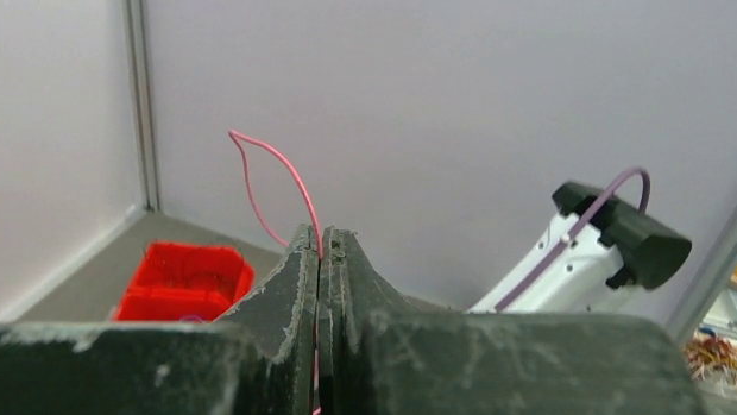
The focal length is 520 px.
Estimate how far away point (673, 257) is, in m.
0.47
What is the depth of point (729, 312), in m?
0.99
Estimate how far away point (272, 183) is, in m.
1.00
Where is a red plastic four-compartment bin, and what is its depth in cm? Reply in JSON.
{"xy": [197, 295], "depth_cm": 78.9}
